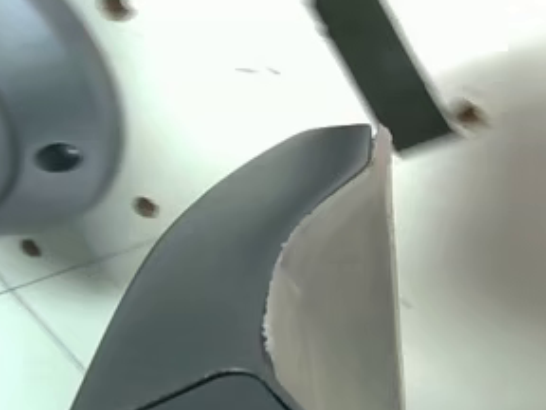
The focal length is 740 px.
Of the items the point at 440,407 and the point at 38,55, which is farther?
the point at 440,407

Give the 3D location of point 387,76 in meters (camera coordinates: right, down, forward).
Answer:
(0.032, -0.035, 0.201)

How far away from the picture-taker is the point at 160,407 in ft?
0.24

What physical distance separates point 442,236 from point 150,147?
97mm

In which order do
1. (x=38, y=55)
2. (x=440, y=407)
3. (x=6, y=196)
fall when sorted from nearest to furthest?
(x=38, y=55) → (x=6, y=196) → (x=440, y=407)

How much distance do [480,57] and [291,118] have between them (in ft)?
0.19

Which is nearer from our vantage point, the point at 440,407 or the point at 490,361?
the point at 490,361

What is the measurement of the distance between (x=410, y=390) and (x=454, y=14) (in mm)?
144

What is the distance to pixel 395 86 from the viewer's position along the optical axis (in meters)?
0.20

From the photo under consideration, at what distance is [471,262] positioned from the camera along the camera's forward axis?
22.7cm

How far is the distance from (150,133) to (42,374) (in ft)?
0.49

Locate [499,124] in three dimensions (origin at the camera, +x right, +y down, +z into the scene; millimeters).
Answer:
(62, -22, 197)

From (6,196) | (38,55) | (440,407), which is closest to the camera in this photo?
(38,55)

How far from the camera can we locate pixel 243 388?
0.239 ft

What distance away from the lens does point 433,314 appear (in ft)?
0.80

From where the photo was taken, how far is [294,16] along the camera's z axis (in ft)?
0.66

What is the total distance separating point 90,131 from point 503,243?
12.9 cm

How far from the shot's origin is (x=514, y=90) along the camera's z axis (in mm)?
190

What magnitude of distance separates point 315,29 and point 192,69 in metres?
0.04

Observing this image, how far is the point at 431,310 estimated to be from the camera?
24.4 centimetres

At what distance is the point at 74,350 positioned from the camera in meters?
0.32

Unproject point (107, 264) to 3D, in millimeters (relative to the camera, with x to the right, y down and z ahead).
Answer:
(-60, 22, 283)
